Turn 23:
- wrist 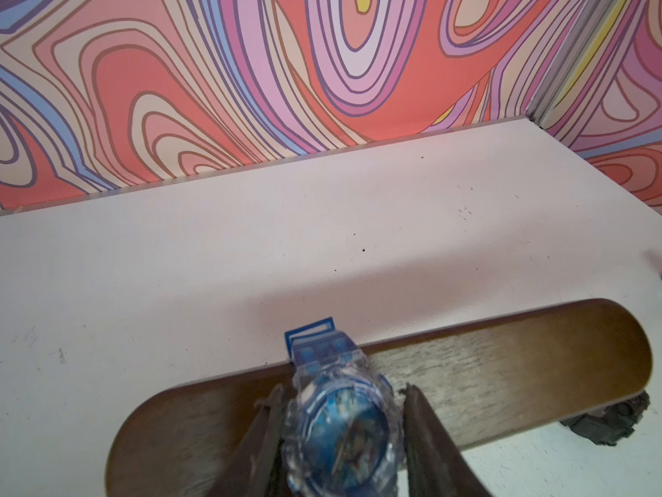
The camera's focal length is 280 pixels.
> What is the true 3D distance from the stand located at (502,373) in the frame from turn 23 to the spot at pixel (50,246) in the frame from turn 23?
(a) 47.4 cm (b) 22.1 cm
a
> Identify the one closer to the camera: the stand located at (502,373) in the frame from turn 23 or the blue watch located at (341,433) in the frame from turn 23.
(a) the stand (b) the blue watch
b
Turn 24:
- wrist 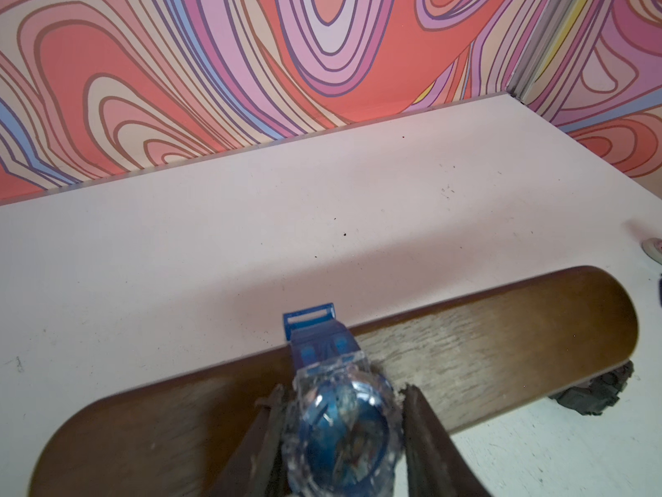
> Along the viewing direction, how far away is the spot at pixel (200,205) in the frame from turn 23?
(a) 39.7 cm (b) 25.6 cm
a
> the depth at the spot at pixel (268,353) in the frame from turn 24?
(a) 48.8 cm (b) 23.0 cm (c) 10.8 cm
c
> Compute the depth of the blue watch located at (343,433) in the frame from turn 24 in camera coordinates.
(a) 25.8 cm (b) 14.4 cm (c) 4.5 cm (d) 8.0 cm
d
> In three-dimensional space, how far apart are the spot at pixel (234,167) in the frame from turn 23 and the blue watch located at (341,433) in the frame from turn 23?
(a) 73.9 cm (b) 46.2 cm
b
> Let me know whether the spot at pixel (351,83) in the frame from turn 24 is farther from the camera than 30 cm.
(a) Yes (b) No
a
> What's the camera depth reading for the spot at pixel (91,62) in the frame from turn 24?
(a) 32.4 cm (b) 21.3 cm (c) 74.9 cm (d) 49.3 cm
a
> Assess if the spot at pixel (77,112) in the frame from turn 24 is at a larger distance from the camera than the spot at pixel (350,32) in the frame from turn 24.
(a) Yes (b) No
b
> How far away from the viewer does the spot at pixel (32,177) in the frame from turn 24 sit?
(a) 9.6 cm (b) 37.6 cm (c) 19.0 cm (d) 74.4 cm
b
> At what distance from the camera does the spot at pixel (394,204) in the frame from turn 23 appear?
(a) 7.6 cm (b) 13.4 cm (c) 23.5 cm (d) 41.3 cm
d
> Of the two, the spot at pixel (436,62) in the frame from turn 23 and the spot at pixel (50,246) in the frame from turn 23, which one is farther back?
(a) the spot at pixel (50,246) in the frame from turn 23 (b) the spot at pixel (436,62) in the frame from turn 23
b
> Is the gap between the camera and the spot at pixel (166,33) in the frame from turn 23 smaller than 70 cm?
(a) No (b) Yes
b
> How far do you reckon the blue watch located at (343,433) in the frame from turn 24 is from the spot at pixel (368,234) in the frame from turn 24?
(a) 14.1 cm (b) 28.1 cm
b
